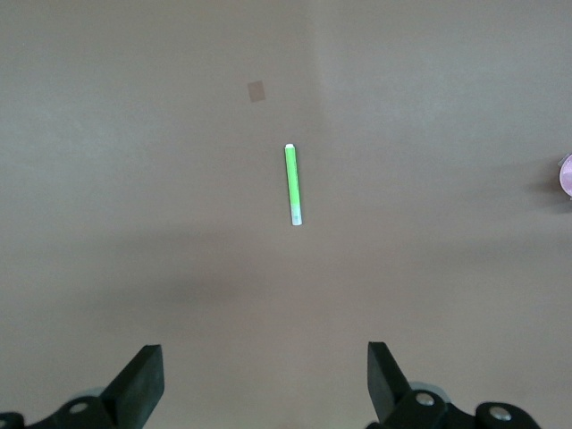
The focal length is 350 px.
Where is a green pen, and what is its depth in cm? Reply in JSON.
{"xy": [290, 151], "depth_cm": 55.6}
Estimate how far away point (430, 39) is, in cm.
53.0
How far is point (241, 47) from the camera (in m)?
0.54
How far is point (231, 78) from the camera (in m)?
0.54
